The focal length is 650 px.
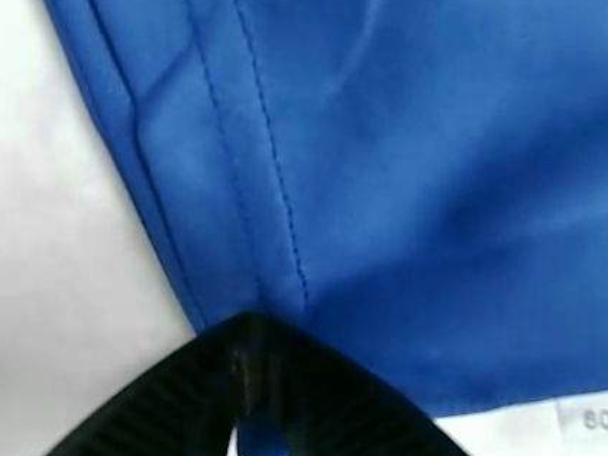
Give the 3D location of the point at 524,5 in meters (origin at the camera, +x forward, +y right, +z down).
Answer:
(0.127, 0.042, -0.043)

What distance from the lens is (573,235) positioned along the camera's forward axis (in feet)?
0.435

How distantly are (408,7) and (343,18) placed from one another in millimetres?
12

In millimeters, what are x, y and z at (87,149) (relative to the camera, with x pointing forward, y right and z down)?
(128, -43, -15)

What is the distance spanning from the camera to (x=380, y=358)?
0.447ft

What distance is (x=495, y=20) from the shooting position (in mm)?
127

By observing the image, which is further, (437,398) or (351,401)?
(437,398)

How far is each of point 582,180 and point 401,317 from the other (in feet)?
0.147

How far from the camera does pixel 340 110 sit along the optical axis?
0.426ft

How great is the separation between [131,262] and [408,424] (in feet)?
0.214

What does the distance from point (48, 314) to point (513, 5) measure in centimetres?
11.1

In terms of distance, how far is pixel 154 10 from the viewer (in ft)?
0.405

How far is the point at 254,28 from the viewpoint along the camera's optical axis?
0.414ft

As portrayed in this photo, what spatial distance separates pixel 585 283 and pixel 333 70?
6.6 cm

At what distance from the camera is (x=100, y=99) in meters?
0.124

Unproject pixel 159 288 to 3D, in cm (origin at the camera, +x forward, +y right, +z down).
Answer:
(13.6, -3.0, 1.3)

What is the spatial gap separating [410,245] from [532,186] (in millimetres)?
27

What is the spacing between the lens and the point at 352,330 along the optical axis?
0.446ft

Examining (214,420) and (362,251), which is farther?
(362,251)

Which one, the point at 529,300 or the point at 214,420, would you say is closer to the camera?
the point at 214,420

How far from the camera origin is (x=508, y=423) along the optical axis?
0.452 ft
